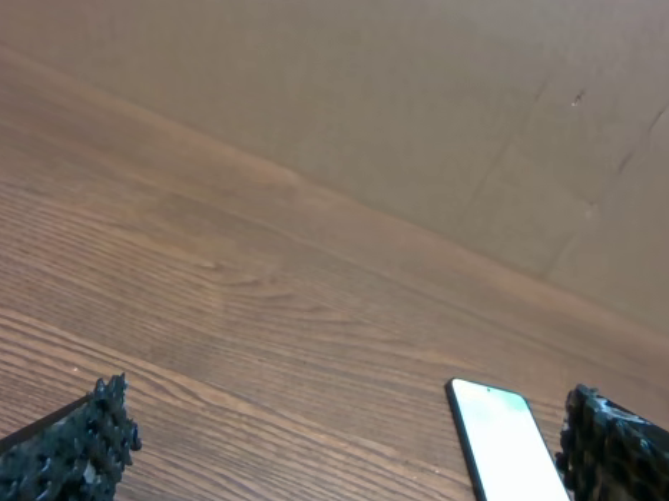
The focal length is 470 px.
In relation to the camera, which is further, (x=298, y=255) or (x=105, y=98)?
(x=105, y=98)

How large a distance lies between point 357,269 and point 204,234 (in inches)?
6.13

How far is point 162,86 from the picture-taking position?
1.965 feet

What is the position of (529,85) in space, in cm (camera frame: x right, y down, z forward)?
(23.4, -19.9, 54.8)

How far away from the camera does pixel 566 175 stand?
58.8 centimetres

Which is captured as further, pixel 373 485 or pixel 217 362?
pixel 217 362

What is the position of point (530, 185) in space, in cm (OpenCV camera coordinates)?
(25.8, -8.6, 60.0)

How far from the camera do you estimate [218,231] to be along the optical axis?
439 millimetres

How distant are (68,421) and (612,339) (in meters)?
0.64

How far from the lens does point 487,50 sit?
0.54 meters

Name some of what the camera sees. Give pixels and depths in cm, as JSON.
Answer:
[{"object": "phone", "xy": [506, 443], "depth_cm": 34.4}]

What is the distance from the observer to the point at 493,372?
42.2cm

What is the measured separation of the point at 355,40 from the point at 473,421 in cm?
43.6

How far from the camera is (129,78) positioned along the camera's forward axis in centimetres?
59.8

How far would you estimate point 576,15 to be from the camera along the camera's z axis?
511mm

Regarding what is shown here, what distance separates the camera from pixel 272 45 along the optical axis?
0.56 meters

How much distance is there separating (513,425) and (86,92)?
59.1 cm

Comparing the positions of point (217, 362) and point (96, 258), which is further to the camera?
point (96, 258)
